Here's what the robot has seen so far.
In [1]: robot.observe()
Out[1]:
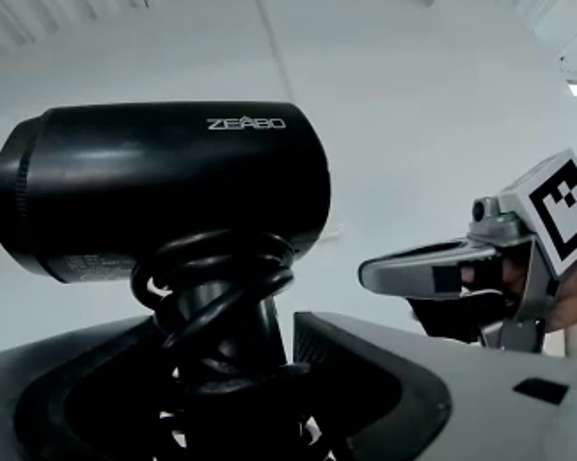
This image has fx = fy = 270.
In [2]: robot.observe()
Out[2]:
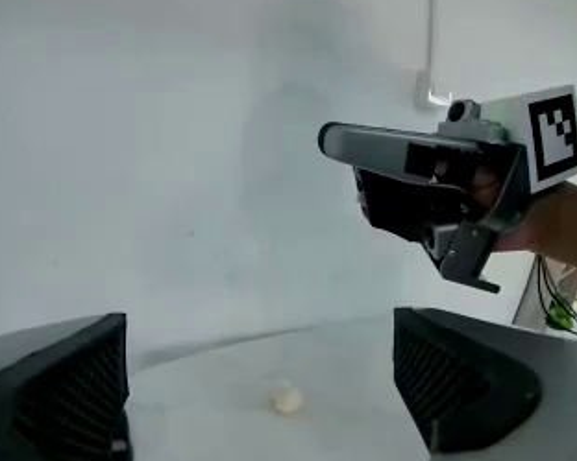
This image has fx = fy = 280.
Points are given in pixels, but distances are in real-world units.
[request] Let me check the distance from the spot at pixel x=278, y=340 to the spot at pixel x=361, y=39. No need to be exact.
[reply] Taking depth into account, the spot at pixel x=278, y=340 and the spot at pixel x=361, y=39 are 67 centimetres apart.
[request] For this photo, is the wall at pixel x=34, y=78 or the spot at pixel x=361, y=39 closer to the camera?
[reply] Of the wall at pixel x=34, y=78 and the spot at pixel x=361, y=39, the one in front from the camera's view is the wall at pixel x=34, y=78.
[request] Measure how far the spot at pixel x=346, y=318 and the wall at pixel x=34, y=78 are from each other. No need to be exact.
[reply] The estimated distance from the wall at pixel x=34, y=78 to the spot at pixel x=346, y=318 is 83 centimetres.
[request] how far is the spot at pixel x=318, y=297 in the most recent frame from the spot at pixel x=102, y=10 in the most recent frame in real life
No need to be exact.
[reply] The spot at pixel x=318, y=297 in the most recent frame lies at a distance from the spot at pixel x=102, y=10 in the most recent frame of about 72 centimetres.
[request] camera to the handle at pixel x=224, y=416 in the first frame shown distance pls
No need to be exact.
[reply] Along the camera's viewing axis, the handle at pixel x=224, y=416 in the first frame shown is 9 centimetres out.
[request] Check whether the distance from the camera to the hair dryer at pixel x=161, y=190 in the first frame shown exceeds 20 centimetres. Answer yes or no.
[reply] no
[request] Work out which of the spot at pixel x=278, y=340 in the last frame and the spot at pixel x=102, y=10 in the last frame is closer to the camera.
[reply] From the camera's viewpoint, the closer of the spot at pixel x=278, y=340 in the last frame and the spot at pixel x=102, y=10 in the last frame is the spot at pixel x=102, y=10 in the last frame.
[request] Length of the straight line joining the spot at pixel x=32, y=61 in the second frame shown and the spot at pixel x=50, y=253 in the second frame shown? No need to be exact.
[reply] In the real scene, the spot at pixel x=32, y=61 in the second frame shown and the spot at pixel x=50, y=253 in the second frame shown are separated by 34 centimetres, point to point.
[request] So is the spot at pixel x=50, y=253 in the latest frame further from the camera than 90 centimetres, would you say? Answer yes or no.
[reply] no
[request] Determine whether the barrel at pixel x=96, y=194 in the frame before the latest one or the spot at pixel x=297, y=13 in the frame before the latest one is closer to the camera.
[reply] Between the barrel at pixel x=96, y=194 in the frame before the latest one and the spot at pixel x=297, y=13 in the frame before the latest one, the one closer to the camera is the barrel at pixel x=96, y=194 in the frame before the latest one.
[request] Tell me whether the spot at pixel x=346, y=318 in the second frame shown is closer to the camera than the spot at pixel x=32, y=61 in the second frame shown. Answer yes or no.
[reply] no
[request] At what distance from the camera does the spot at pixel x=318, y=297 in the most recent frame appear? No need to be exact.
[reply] Seen from the camera, the spot at pixel x=318, y=297 in the most recent frame lies at a depth of 65 centimetres.
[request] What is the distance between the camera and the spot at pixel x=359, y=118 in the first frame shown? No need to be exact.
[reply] Along the camera's viewing axis, the spot at pixel x=359, y=118 in the first frame shown is 93 centimetres out.
